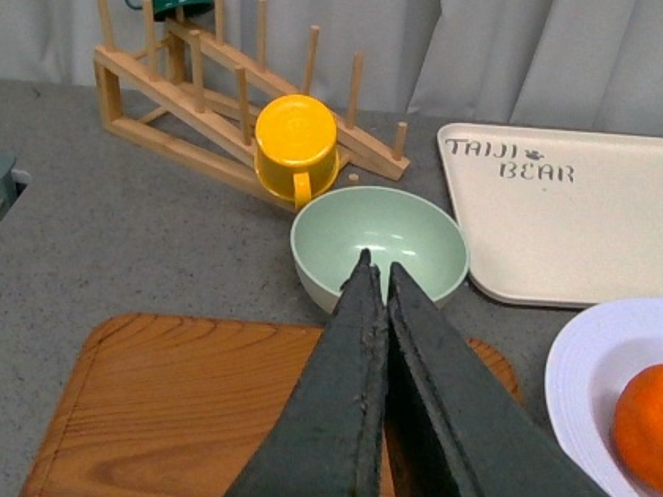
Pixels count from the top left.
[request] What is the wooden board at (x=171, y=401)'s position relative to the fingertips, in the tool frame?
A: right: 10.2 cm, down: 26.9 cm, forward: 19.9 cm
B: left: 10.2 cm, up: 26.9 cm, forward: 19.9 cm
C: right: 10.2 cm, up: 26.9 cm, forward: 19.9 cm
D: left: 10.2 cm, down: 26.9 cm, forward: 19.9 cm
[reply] D
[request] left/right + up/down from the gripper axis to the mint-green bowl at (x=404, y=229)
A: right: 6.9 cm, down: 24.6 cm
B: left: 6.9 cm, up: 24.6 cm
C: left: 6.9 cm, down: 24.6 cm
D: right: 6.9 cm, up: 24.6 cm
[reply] A
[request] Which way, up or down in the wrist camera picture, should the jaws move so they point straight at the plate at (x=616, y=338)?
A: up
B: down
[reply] B
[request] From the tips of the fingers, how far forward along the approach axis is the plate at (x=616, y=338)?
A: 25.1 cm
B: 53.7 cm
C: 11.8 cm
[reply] A
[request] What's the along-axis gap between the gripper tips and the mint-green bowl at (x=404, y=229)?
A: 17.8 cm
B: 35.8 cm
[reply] B
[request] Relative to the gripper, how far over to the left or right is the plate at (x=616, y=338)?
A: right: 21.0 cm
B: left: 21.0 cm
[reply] A
